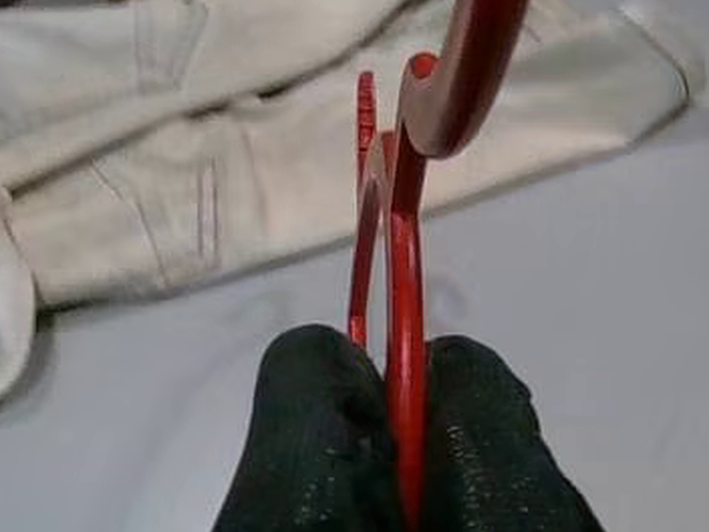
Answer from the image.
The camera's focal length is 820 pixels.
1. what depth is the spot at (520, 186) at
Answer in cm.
Roughly 33 centimeters.
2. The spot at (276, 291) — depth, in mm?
Depth: 300 millimeters.
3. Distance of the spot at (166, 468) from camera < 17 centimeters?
no
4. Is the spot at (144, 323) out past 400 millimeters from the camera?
no
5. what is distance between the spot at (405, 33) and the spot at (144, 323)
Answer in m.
approx 0.28 meters
